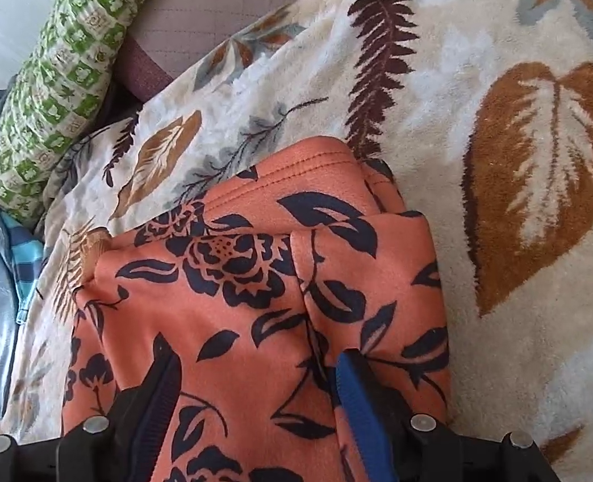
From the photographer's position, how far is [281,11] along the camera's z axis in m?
0.337

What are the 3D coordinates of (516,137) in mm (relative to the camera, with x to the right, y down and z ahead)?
(125, -59, 164)

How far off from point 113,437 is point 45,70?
524 millimetres

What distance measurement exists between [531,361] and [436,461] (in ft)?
0.277

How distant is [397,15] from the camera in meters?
0.254

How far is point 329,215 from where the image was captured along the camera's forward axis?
6.17 inches

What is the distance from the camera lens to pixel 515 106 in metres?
0.171

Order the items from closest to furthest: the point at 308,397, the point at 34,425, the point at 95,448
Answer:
the point at 95,448
the point at 308,397
the point at 34,425

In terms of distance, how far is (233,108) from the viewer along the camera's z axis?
1.067 ft

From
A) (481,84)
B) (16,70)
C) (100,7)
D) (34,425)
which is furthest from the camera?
(16,70)

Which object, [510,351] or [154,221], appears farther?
[154,221]

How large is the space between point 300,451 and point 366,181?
0.386ft

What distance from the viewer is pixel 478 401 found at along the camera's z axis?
120 mm

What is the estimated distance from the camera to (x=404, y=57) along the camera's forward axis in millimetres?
235

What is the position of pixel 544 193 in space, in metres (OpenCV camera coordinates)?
(0.125, -0.025, 0.143)

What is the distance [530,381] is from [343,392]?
3.24 inches

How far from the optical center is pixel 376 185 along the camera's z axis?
0.531ft

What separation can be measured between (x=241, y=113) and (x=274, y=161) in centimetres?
15.6

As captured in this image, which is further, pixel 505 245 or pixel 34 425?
pixel 34 425

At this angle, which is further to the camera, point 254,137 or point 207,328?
point 254,137

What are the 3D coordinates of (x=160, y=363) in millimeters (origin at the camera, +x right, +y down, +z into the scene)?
(-42, 38, 99)

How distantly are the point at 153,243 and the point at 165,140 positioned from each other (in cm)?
25.1

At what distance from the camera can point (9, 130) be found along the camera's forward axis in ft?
1.410
